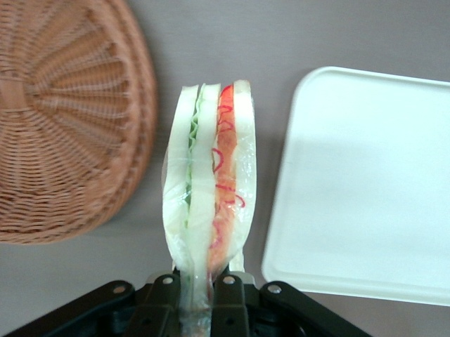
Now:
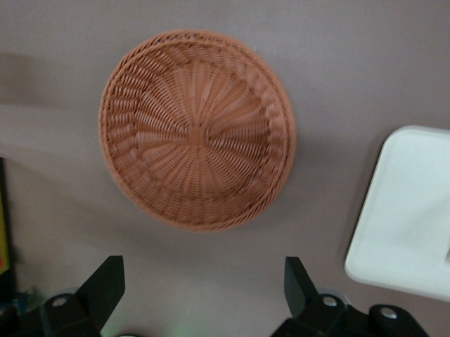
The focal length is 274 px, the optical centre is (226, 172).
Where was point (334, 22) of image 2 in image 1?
out of view
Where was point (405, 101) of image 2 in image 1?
[319, 28]
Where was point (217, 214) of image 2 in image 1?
[61, 214]
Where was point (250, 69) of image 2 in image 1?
out of view
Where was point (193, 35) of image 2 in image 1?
out of view
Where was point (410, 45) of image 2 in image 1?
out of view
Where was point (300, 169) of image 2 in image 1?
hidden
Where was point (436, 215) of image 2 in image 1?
[371, 192]
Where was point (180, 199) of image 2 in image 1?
[6, 196]
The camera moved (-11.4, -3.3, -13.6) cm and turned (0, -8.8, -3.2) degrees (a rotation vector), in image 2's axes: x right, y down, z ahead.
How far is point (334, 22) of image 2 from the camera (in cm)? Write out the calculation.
Match in image 1: out of view, so can't triangulate
Estimated depth ≈ 36.4 cm
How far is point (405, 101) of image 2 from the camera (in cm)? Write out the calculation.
Match in image 1: (319, 28)
Lens distortion: small
Corrected for the turn = (319, 28) rotated by (0, 8.8, 3.2) degrees = (378, 25)
Shift in y = 25 − 101 = -76 px
Pixels from centre = 25 − 172 = -147 px
Depth = (focal length × move down − pixels from centre × move ahead) / shift = (274 × (-3.3) − (-147) × (-13.6)) / (-76) = (-904.2 − 1999.2) / (-76) = -2903.4 / (-76) = 38.2 cm
